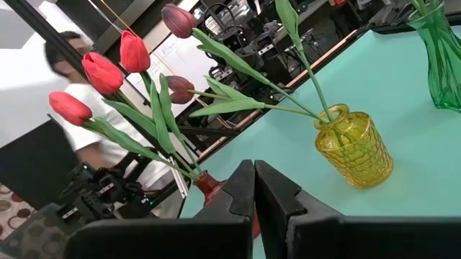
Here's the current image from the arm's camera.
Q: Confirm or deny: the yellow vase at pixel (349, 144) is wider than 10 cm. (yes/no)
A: no
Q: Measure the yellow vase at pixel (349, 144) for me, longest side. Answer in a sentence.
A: I'd put the yellow vase at pixel (349, 144) at 9.7 cm.
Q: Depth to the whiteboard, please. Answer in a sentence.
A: It's roughly 322.3 cm from the lens.
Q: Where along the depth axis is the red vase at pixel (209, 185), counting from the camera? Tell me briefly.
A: Close to 34.7 cm.
